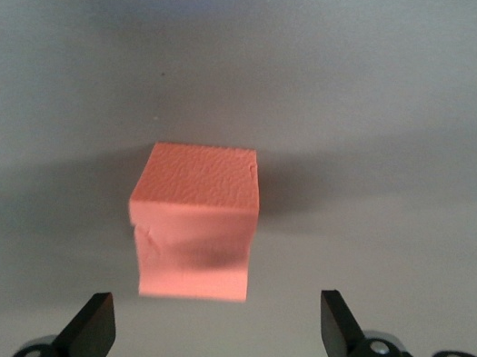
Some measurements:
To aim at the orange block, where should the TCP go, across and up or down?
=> 1.2 cm left and 4.5 cm up
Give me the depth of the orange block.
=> approximately 17.5 cm
